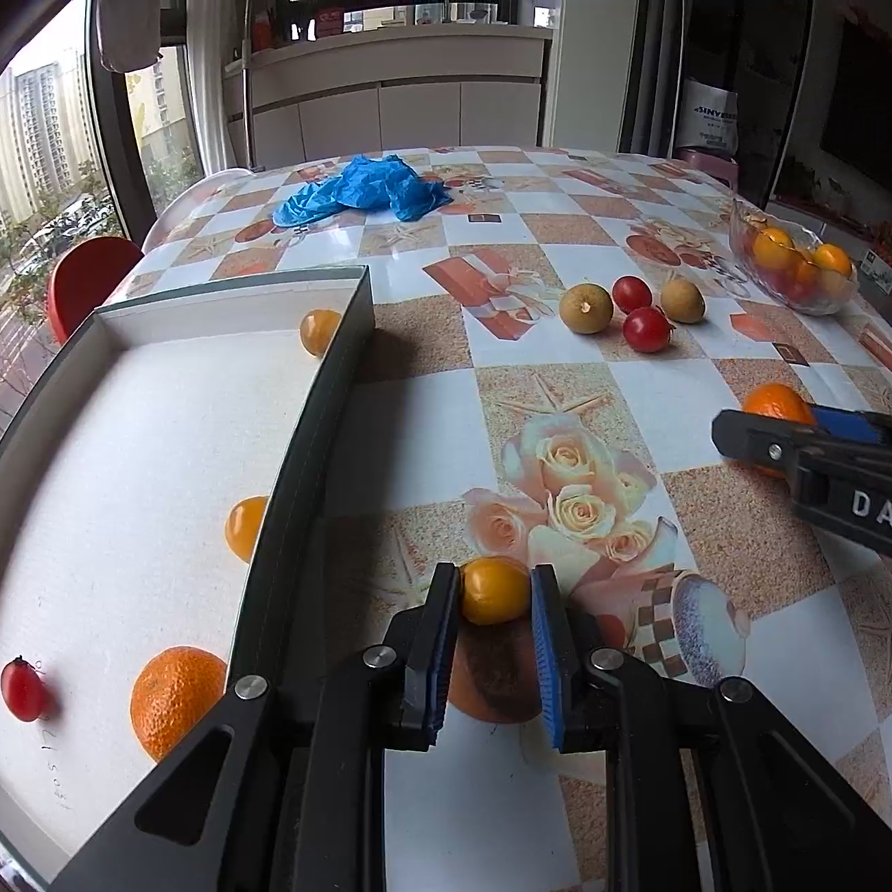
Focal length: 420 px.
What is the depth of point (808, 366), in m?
0.212
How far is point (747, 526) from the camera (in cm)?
14.4
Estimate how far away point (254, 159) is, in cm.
97.0
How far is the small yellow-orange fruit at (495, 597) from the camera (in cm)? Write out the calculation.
Physical size: about 2.0 cm
Edge pixels: (494, 556), (496, 625)
Size in pixels = sqrt((496 - 494)^2 + (625 - 556)^2) = 69 px
Distance = focal length * physical size / size in pixels = 420 * 2.0 / 69 = 12.2 cm
